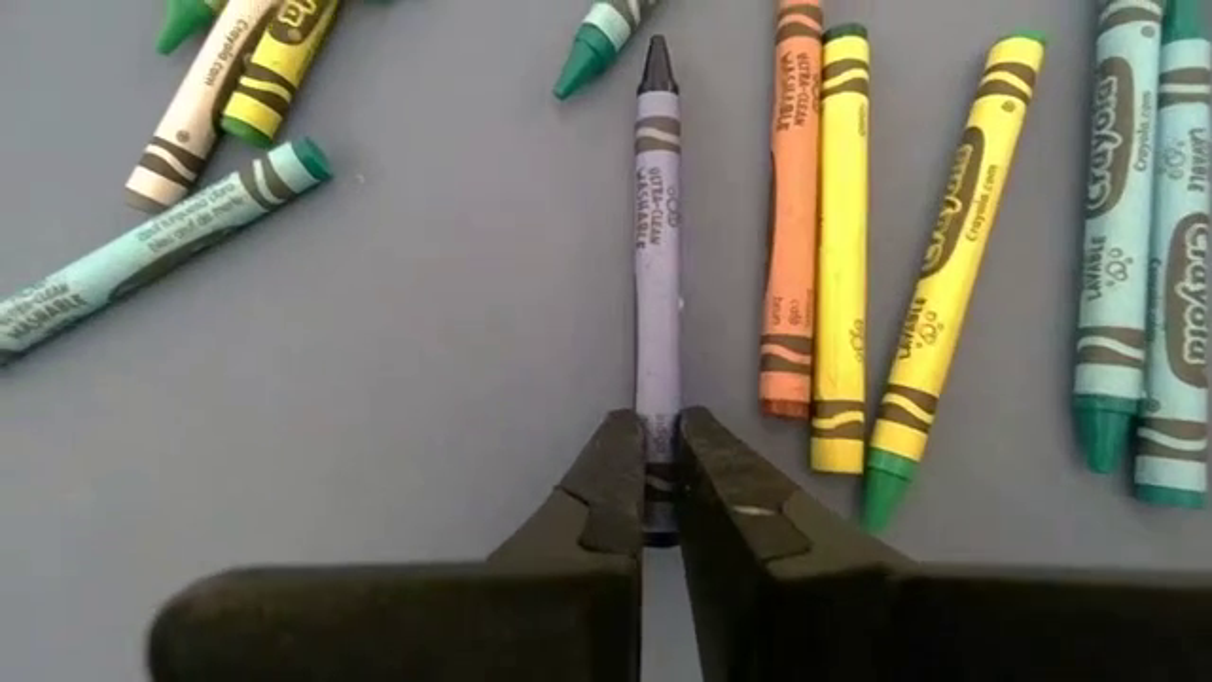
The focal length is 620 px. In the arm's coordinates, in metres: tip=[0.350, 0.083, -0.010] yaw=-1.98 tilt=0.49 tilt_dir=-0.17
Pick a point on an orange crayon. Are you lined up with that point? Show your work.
Orange crayon: at (788, 315)
Where the gripper would land: (665, 441)
Offset right in the image ~ 0.021 m
Offset up in the image ~ 0.022 m
Image right, in the arm's axes = (cos(yaw), sin(yaw)) = (cos(-1.98), sin(-1.98)) = (-0.398, -0.917)
Image up, in the arm's axes = (-sin(yaw), cos(yaw)) = (0.917, -0.398)
Move = offset right * image right + offset up * image up = 0.021 * (-0.398, -0.917) + 0.022 * (0.917, -0.398) = (0.012, -0.028) m
Target = tip + move = (0.350, 0.083) + (0.012, -0.028) = (0.362, 0.055) m
Distance to move = sqrt(0.012**2 + (-0.028)**2) = 0.030 m
Lined up (within 0.02 m)? 0.030 >= 0.02, so no
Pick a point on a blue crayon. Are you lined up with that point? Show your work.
Blue crayon: at (141, 256)
Where the gripper would land: (665, 441)
Offset right in the image ~ -0.098 m
Offset up in the image ~ 0.034 m
Image right, in the arm's axes = (cos(yaw), sin(yaw)) = (cos(-1.98), sin(-1.98)) = (-0.398, -0.917)
Image up, in the arm's axes = (-sin(yaw), cos(yaw)) = (0.917, -0.398)
Move = offset right * image right + offset up * image up = -0.098 * (-0.398, -0.917) + 0.034 * (0.917, -0.398) = (0.070, 0.076) m
Target = tip + move = (0.350, 0.083) + (0.070, 0.076) = (0.420, 0.159) m
Distance to move = sqrt(0.070**2 + 0.076**2) = 0.103 m
Lined up (within 0.02 m)? 0.103 >= 0.02, so no
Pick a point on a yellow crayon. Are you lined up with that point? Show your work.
Yellow crayon: at (839, 389)
Where the gripper would land: (665, 441)
Offset right in the image ~ 0.029 m
Offset up in the image ~ 0.009 m
Image right, in the arm's axes = (cos(yaw), sin(yaw)) = (cos(-1.98), sin(-1.98)) = (-0.398, -0.917)
Image up, in the arm's axes = (-sin(yaw), cos(yaw)) = (0.917, -0.398)
Move = offset right * image right + offset up * image up = 0.029 * (-0.398, -0.917) + 0.009 * (0.917, -0.398) = (-0.003, -0.030) m
Target = tip + move = (0.350, 0.083) + (-0.003, -0.030) = (0.347, 0.053) m
Distance to move = sqrt((-0.003)**2 + (-0.030)**2) = 0.030 m
Lined up (within 0.02 m)? 0.030 >= 0.02, so no
